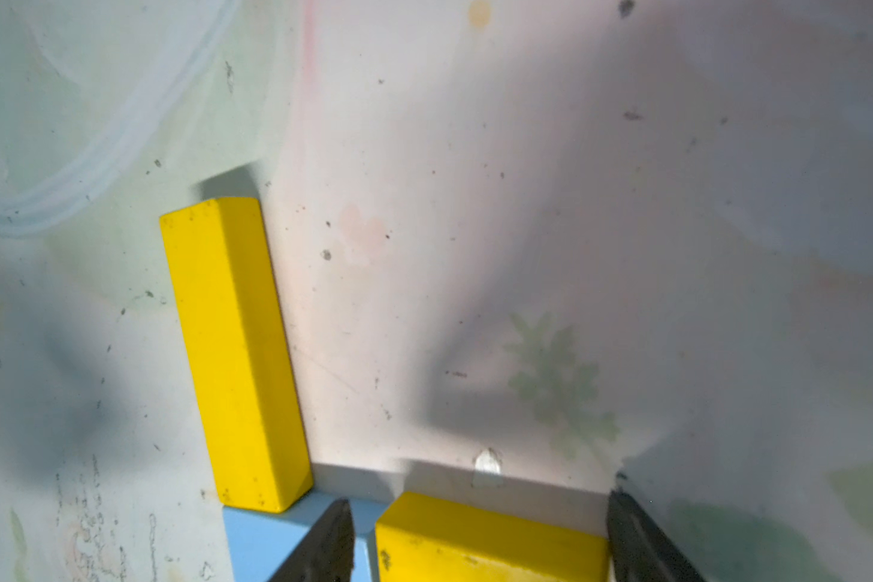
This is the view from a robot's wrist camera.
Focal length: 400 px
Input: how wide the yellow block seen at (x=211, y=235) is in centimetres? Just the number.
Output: 3
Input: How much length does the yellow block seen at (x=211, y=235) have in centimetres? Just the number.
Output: 9
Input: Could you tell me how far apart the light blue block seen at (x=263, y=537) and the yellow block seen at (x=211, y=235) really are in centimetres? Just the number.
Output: 9
